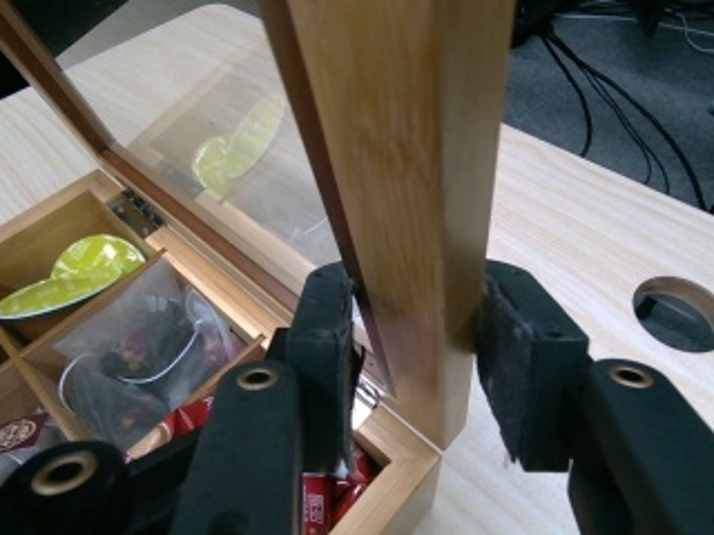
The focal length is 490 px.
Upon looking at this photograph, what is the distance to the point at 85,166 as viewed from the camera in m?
0.385

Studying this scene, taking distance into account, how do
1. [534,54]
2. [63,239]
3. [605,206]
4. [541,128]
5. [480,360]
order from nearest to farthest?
[480,360] < [63,239] < [605,206] < [541,128] < [534,54]

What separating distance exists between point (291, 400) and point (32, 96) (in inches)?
20.33

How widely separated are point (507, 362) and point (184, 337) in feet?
0.532

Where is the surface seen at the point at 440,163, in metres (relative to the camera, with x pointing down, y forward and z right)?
(-0.012, 0.058, 0.010)

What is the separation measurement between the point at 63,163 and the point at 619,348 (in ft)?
1.365

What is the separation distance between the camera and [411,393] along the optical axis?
122 mm

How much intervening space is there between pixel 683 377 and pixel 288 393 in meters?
0.250

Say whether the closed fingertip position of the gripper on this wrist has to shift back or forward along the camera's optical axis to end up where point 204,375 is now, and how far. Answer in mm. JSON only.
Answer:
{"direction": "forward", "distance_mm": 78}

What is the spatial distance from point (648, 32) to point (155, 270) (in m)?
1.593

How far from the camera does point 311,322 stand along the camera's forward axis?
3.06 inches

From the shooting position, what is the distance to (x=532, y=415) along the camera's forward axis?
0.245ft

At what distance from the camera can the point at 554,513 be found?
20.9 centimetres

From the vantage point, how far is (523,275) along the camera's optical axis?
3.67 inches

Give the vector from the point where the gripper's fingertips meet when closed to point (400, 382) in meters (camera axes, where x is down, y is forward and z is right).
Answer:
(0.023, 0.012, -0.001)

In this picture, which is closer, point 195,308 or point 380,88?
point 380,88

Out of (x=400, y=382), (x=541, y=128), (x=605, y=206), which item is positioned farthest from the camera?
(x=541, y=128)

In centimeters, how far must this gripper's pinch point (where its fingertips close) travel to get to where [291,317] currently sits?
8.3

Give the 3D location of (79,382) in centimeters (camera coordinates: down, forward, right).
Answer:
(4.5, 19.0, -10.7)

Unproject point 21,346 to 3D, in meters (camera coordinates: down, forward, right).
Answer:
(0.033, 0.204, -0.139)

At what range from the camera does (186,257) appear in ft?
0.715

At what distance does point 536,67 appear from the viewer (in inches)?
58.80

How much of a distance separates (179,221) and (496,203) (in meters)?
0.204

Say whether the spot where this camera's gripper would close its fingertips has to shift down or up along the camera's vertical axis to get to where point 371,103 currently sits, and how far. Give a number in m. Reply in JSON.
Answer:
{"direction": "up", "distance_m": 0.026}

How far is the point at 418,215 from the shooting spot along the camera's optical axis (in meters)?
0.067

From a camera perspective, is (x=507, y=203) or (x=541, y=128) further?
(x=541, y=128)

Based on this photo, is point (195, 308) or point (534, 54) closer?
point (195, 308)
